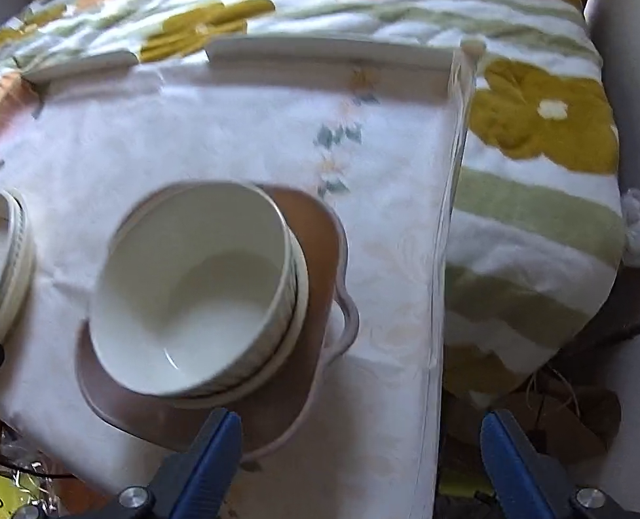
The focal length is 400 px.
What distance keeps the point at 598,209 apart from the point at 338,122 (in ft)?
1.139

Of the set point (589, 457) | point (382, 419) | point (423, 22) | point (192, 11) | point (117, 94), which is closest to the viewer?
point (382, 419)

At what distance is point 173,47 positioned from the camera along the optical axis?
2.404ft

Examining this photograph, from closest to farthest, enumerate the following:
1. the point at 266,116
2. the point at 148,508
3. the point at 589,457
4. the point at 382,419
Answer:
the point at 148,508 < the point at 382,419 < the point at 266,116 < the point at 589,457

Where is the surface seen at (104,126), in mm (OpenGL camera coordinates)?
(-231, 148, -370)

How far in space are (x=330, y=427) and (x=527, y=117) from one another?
1.717 ft

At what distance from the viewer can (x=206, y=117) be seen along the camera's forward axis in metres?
0.343

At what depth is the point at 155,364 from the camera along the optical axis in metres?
0.188

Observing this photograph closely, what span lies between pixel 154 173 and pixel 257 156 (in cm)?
9.4

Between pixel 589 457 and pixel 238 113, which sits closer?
pixel 238 113

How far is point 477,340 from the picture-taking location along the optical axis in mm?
515

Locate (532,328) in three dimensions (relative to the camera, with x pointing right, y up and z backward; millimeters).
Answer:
(275, -85, -465)

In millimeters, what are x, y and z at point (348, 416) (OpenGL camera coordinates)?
(15, -87, -212)

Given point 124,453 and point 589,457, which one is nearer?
point 124,453

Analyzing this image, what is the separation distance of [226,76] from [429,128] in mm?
205

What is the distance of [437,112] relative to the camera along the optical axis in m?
0.301

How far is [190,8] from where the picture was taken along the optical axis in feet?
2.606

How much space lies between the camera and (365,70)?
33.3 centimetres

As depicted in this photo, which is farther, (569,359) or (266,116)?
(569,359)

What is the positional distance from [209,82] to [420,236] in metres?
0.263

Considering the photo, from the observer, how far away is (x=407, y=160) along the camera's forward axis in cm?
28.8

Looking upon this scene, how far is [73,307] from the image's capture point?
278 mm

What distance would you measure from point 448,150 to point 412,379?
166 mm
